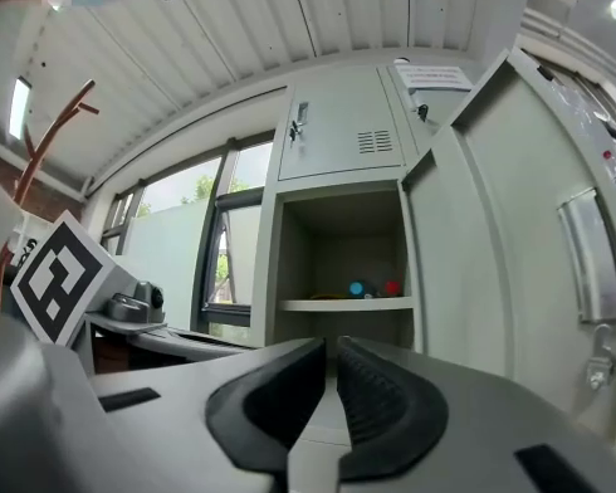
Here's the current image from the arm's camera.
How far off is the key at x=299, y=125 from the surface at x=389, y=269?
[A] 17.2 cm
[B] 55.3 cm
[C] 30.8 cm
[B] 55.3 cm

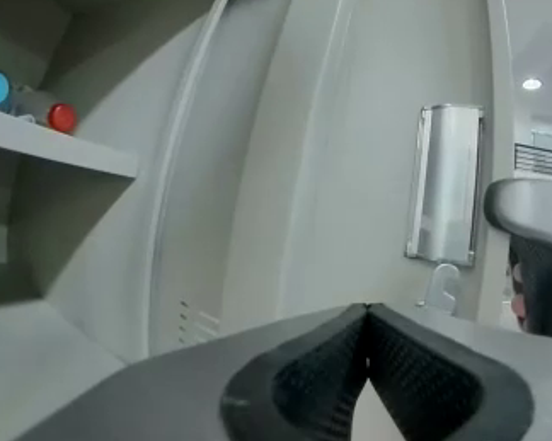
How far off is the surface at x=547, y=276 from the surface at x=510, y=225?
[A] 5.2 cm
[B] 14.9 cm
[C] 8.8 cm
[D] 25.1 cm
[A] 5.2 cm

